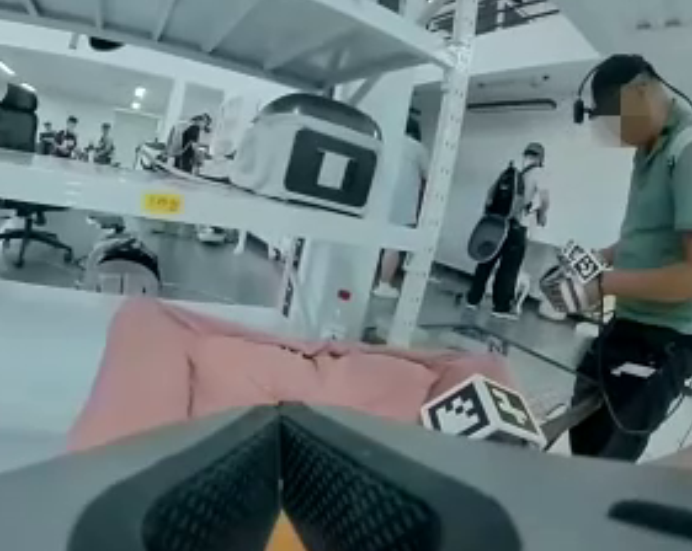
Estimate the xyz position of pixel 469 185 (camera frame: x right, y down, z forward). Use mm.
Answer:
(1581, -1098, 4616)

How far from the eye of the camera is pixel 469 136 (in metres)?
4.584

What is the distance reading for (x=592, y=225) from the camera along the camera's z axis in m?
3.605

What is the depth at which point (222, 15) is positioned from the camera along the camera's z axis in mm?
675

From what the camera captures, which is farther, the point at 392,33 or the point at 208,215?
the point at 392,33

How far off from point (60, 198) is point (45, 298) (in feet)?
1.877

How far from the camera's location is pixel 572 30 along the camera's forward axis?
279.9 centimetres

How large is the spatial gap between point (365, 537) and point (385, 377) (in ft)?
1.678

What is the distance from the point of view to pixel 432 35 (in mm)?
686

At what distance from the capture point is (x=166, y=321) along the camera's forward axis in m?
0.507

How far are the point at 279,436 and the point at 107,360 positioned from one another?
16.95 inches

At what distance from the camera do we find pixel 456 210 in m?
4.753

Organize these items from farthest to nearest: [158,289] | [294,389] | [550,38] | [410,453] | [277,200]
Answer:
[550,38], [158,289], [277,200], [294,389], [410,453]

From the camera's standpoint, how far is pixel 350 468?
8.8 centimetres

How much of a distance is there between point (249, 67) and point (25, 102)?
1.992 meters

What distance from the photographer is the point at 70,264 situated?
1935mm

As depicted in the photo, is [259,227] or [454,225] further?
[454,225]

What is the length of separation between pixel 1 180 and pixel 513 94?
16.020ft

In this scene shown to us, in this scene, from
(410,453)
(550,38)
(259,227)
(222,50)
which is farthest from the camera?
(550,38)

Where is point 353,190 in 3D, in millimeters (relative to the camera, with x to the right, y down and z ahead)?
(21, -200, 868)

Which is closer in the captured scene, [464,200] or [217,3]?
[217,3]

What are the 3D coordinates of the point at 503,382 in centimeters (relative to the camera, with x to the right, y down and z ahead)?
(25.8, 17.7, 60.7)

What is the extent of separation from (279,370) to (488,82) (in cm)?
434.8
